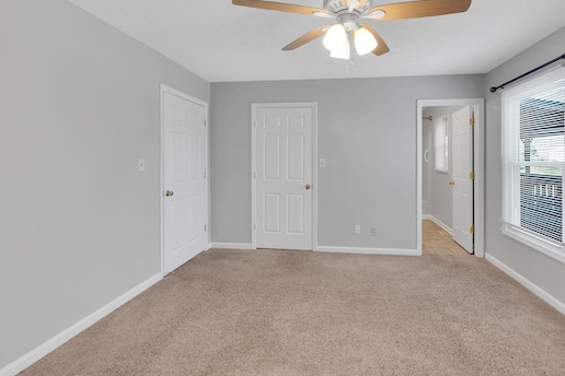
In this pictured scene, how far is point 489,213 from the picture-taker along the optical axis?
140 inches

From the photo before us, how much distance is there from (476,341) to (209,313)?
6.56 feet

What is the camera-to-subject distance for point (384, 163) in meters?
3.94

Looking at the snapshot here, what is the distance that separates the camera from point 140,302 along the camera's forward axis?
2.83 meters

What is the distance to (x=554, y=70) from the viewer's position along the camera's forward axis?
2372 millimetres

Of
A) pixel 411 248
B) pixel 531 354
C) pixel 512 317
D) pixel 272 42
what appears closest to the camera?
pixel 531 354

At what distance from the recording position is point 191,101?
3.86 meters

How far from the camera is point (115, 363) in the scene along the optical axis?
1.98 metres

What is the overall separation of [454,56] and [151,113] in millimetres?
3143

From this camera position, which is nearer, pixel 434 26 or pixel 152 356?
pixel 152 356

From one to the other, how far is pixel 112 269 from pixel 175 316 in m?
0.67

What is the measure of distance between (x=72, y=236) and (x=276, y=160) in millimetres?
2492

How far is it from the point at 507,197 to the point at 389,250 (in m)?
1.51

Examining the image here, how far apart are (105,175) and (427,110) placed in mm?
6088

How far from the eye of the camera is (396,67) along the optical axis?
3440 mm

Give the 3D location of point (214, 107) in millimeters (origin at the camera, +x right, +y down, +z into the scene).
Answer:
(-935, -1130, 4372)

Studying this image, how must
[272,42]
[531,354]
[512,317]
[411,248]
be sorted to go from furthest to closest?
[411,248]
[272,42]
[512,317]
[531,354]

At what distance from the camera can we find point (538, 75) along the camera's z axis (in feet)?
8.41

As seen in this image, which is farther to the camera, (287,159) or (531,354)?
(287,159)

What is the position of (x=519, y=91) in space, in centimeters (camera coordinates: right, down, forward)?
(241, -99, 290)

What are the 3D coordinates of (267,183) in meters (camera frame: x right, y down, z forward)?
(-0.19, -0.07, 4.29)

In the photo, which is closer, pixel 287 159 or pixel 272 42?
pixel 272 42

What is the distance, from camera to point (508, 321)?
2.23 metres
